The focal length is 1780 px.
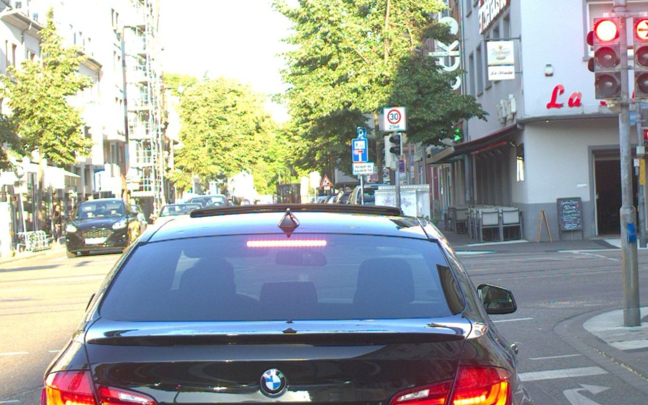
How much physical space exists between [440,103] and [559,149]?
14.7 ft

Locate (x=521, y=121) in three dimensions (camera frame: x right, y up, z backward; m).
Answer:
(5.79, 2.36, -51.86)

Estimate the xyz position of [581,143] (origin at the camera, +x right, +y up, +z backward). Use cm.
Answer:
(679, 155, -4670)

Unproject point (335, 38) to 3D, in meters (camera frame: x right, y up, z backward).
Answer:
(0.31, 4.59, -50.20)

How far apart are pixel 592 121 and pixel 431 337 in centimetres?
4167

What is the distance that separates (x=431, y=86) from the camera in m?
50.0

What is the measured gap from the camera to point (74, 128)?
65.7m

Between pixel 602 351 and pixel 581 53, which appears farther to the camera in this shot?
pixel 581 53

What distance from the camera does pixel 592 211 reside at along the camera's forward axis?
46.5 m

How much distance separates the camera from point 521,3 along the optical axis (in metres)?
49.4

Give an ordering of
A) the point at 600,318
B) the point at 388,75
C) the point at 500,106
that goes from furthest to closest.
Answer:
the point at 500,106
the point at 388,75
the point at 600,318

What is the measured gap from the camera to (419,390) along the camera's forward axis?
5.68 m

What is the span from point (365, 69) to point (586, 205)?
7.99 meters

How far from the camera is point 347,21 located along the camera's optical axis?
4979 centimetres

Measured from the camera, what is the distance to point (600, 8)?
1836 inches

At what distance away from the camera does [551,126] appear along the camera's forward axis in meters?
46.7

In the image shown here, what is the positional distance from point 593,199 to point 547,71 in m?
3.58

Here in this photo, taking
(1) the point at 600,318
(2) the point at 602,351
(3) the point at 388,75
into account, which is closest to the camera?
(2) the point at 602,351

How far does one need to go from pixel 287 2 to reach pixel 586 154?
9862mm

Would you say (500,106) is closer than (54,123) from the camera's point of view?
Yes

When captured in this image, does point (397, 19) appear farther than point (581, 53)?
Yes

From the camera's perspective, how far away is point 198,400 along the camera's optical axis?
18.9 feet

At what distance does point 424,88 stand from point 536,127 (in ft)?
13.4
